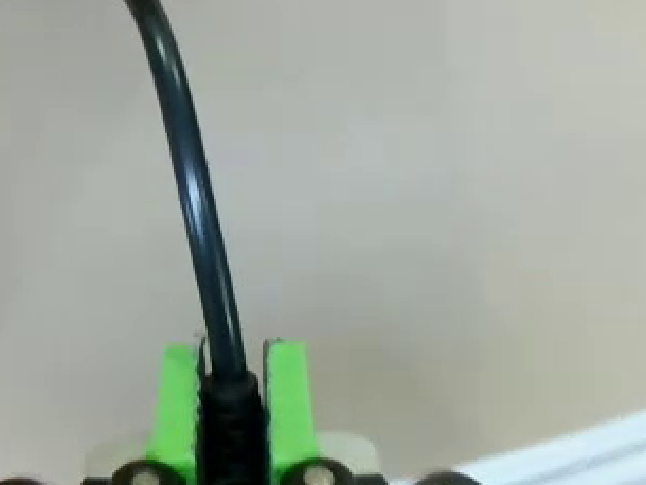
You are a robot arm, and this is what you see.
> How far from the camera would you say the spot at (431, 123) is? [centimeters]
38.8
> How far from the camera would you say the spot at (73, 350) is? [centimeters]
39.7
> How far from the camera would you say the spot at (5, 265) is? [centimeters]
39.5
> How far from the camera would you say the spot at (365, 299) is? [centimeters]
39.3
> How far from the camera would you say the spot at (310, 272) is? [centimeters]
39.3
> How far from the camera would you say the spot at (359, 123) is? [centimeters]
38.9
